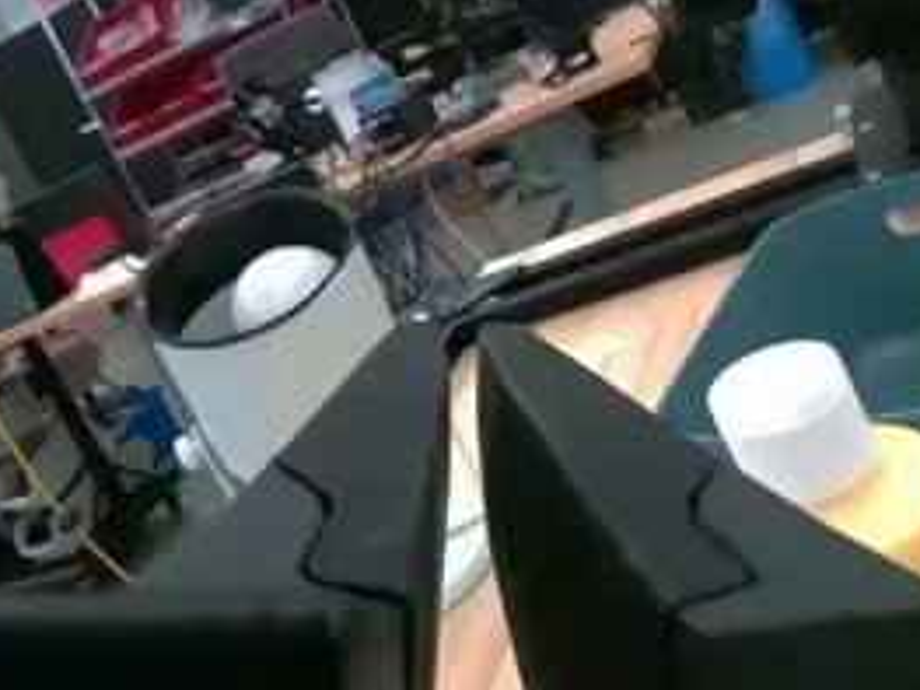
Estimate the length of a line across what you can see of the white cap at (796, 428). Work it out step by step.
True span: about 3.2 cm
Edge pixels: (757, 350), (829, 494)
Span in pixels = sqrt((829 - 757)^2 + (494 - 350)^2) = 161 px
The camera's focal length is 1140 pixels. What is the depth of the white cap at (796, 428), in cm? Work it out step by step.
Depth = focal length * true span / span in pixels = 1140 * 3.2 / 161 = 22.7 cm
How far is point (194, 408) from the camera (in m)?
0.51
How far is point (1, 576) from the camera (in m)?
3.14
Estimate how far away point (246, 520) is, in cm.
6.8
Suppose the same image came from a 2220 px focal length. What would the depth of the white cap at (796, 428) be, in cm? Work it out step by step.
Depth = focal length * true span / span in pixels = 2220 * 3.2 / 161 = 44.1 cm
